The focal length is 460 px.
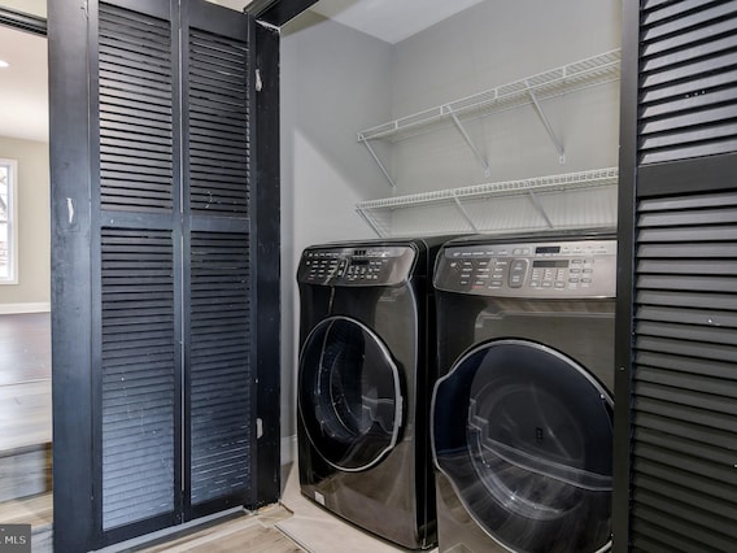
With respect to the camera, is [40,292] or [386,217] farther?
[40,292]

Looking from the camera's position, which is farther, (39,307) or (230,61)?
(39,307)

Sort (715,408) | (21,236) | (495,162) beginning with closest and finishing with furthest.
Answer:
(715,408), (495,162), (21,236)

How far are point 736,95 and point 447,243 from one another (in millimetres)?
906

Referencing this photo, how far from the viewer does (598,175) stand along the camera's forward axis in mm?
1765

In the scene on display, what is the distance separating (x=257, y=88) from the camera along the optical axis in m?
1.92

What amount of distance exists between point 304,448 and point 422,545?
0.63 metres

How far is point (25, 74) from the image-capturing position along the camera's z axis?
4435 millimetres

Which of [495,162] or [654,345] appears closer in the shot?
[654,345]

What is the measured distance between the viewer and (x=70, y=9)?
1.51m

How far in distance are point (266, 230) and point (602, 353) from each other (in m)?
1.35

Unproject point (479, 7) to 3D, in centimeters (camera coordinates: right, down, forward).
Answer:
(56, -136, 236)

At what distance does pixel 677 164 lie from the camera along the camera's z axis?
80 cm

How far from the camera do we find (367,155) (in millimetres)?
2784

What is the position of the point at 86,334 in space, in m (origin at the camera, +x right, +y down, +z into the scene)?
(-0.96, 0.20, 1.55)

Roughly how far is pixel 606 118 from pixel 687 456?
1.55m

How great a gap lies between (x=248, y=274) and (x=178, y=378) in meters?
0.48

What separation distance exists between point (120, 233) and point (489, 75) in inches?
73.4

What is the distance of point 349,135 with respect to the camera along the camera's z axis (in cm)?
270

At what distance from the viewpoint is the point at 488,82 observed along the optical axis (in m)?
2.35

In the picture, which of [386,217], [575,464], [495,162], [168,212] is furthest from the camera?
[386,217]

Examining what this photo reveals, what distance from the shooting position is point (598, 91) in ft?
6.41

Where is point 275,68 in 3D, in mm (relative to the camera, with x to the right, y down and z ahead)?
(-399, -894, 1980)
